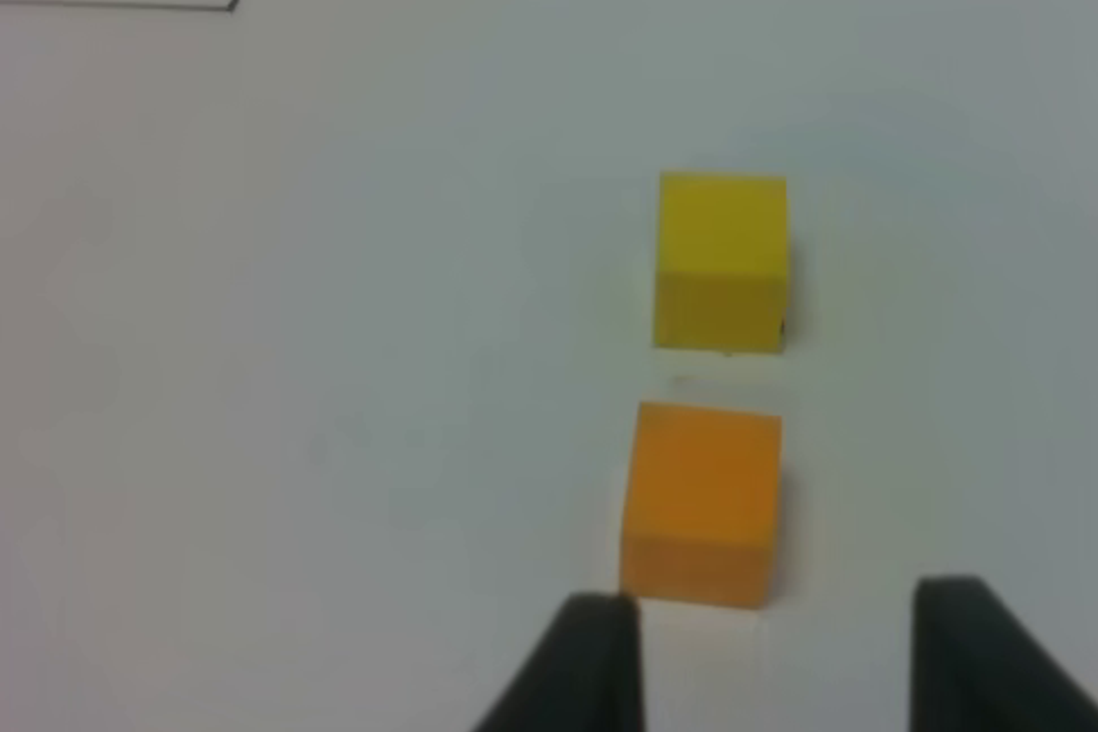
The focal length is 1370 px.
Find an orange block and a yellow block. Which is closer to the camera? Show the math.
Orange block: pixel (703, 502), depth ≈ 36.4 cm
Yellow block: pixel (719, 260), depth ≈ 41.5 cm
Depths: 36.4 < 41.5
Closer to the camera: orange block
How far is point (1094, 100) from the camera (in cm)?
52.9
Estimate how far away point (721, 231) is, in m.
0.42
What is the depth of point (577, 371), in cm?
43.6
